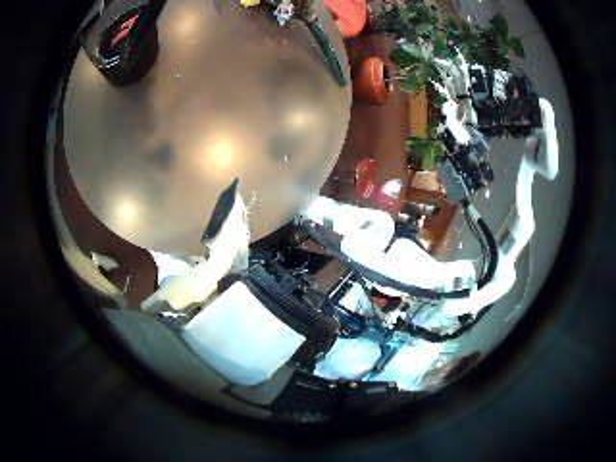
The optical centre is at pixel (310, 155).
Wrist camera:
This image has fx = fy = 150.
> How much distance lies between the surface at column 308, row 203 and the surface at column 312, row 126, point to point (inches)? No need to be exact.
9
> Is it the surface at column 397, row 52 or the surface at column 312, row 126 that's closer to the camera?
surface at column 312, row 126
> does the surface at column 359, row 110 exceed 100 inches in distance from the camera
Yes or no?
no
